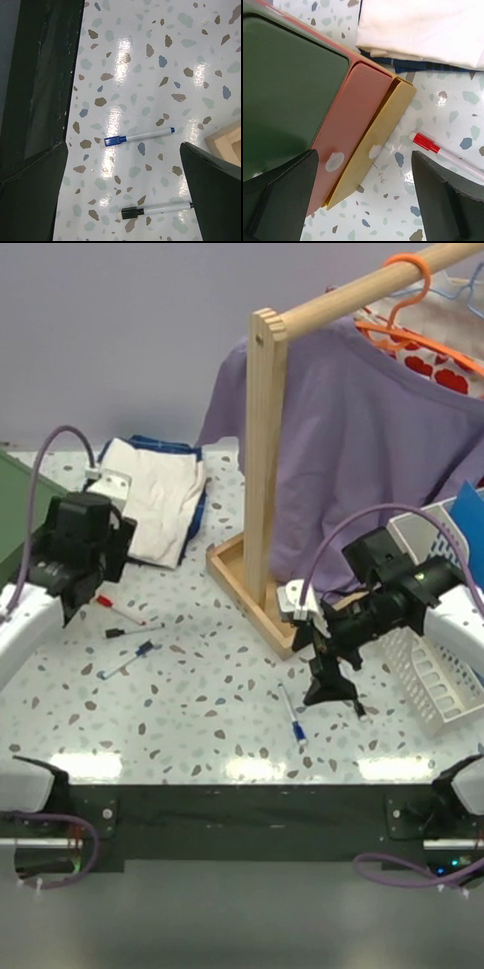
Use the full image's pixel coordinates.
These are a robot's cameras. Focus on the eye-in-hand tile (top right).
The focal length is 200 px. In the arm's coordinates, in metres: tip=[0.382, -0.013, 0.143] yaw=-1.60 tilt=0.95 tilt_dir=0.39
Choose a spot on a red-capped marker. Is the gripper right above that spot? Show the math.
Red-capped marker: at (452, 158)
Where the gripper would land: (413, 140)
Gap right in the image ≈ 0.048 m
Gap up in the image ≈ -0.020 m
Image right, in the arm's axes = (cos(yaw), sin(yaw)) = (cos(-1.60), sin(-1.60)) = (-0.029, -1.000)
Image up, in the arm's axes = (-sin(yaw), cos(yaw)) = (1.000, -0.029)
Move = gap right · image right + gap up · image up = 0.048 · (-0.029, -1.000) + (-0.020) · (1.000, -0.029) = (-0.021, -0.047) m
New position = tip + move = (0.382, -0.013) + (-0.021, -0.047) = (0.361, -0.060) m
Length of the move = √((-0.021)² + (-0.047)²) = 0.051 m
Lined up (within 0.02 m)? 0.051 ≥ 0.02, so no
